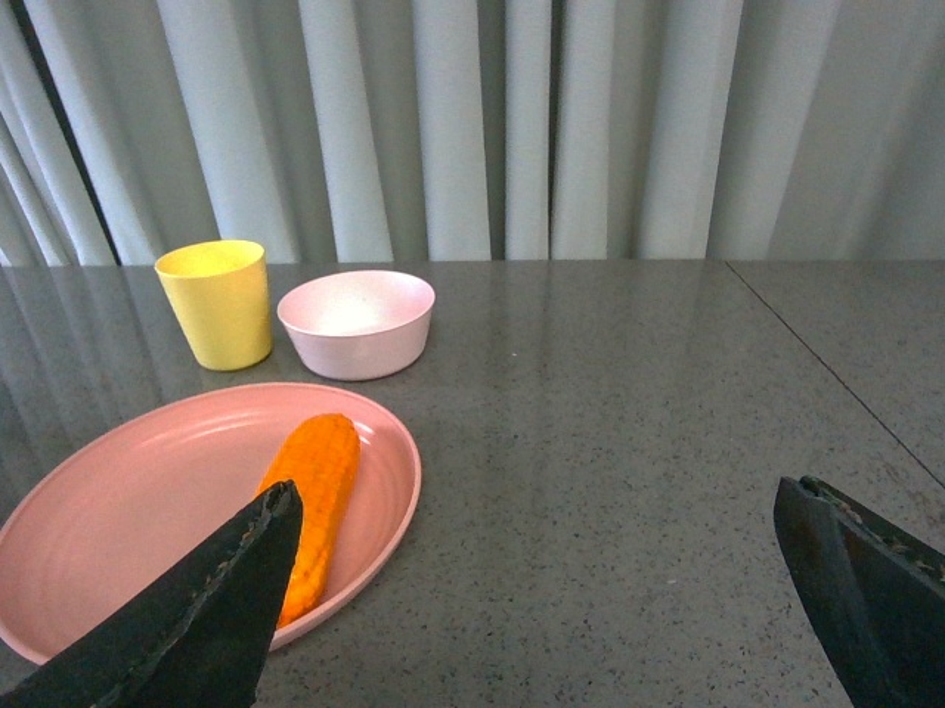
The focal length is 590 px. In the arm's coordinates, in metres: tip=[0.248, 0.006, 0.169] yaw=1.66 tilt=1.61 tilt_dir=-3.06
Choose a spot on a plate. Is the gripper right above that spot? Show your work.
Plate: pixel (123, 509)
Where the gripper would land: below the image
Gap right in the image ≈ -0.202 m
Gap up in the image ≈ 0.165 m
Image right, in the arm's axes = (cos(yaw), sin(yaw)) = (cos(1.66), sin(1.66)) = (-0.089, 0.996)
Image up, in the arm's axes = (-sin(yaw), cos(yaw)) = (-0.996, -0.089)
Move = gap right × image right + gap up × image up = -0.202 × (-0.089, 0.996) + 0.165 × (-0.996, -0.089) = (-0.146, -0.216) m
New position = tip + move = (0.248, 0.006) + (-0.146, -0.216) = (0.102, -0.210) m
Length of the move = √((-0.146)² + (-0.216)²) = 0.261 m
Lined up (within 0.02 m)? 0.261 ≥ 0.02, so no
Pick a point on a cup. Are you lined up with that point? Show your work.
Cup: pixel (214, 280)
Where the gripper would land: below the image
Gap right in the image ≈ -0.188 m
Gap up in the image ≈ 0.306 m
Image right, in the arm's axes = (cos(yaw), sin(yaw)) = (cos(1.66), sin(1.66)) = (-0.089, 0.996)
Image up, in the arm's axes = (-sin(yaw), cos(yaw)) = (-0.996, -0.089)
Move = gap right × image right + gap up × image up = -0.188 × (-0.089, 0.996) + 0.306 × (-0.996, -0.089) = (-0.288, -0.214) m
New position = tip + move = (0.248, 0.006) + (-0.288, -0.214) = (-0.040, -0.208) m
Length of the move = √((-0.288)² + (-0.214)²) = 0.359 m
Lined up (within 0.02 m)? 0.359 ≥ 0.02, so no
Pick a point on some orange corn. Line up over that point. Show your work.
Orange corn: pixel (319, 456)
Where the gripper would land: below the image
Gap right in the image ≈ -0.090 m
Gap up in the image ≈ 0.168 m
Image right, in the arm's axes = (cos(yaw), sin(yaw)) = (cos(1.66), sin(1.66)) = (-0.089, 0.996)
Image up, in the arm's axes = (-sin(yaw), cos(yaw)) = (-0.996, -0.089)
Move = gap right × image right + gap up × image up = -0.090 × (-0.089, 0.996) + 0.168 × (-0.996, -0.089) = (-0.159, -0.105) m
New position = tip + move = (0.248, 0.006) + (-0.159, -0.105) = (0.089, -0.099) m
Length of the move = √((-0.159)² + (-0.105)²) = 0.191 m
Lined up before moving (within 0.02 m)? 0.191 ≥ 0.02, so no
